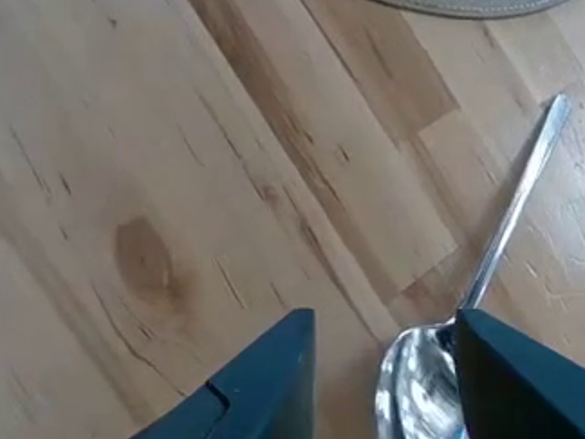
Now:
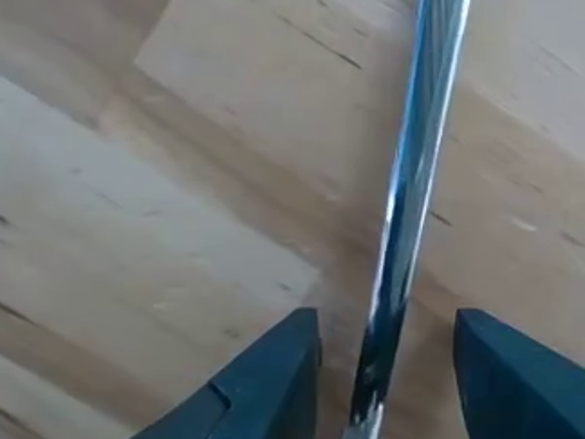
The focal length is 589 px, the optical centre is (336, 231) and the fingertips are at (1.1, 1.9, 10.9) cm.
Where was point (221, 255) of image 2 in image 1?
[425, 219]
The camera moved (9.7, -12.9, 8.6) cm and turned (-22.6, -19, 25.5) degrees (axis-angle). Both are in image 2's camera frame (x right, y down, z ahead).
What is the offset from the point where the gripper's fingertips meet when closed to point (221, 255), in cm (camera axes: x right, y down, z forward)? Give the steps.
Match in image 1: (425, 219)
Lens distortion: small
Corrected for the turn = (425, 219) rotated by (22.6, 19, -25.5) degrees = (585, -138)
Parallax in y = -138 - 255 = -393 px
Pixels from centre = -138 - 231 = -369 px
Depth = (focal length * move down - pixels from centre * move ahead) / parallax = (589 * (-12.9) - (-369) * 8.6) / (-393) = (-7598.1 - (-3173.4)) / (-393) = -4424.7 / (-393) = 11.3 cm
Right of the camera = (x - centre x) * depth / focal length = (221 - 336) * 11.3 / 589 = -2.2 cm
Down from the camera = (y - centre y) * depth / focal length = (255 - 231) * 11.3 / 589 = 0.5 cm
From the fingertips = (right, down, depth) - fingertips = (-2.2, 0.5, 11.3) - (1.1, 1.9, 10.9) = (-3.3, -1.4, 0.4) cm
Between the fingers? maybe
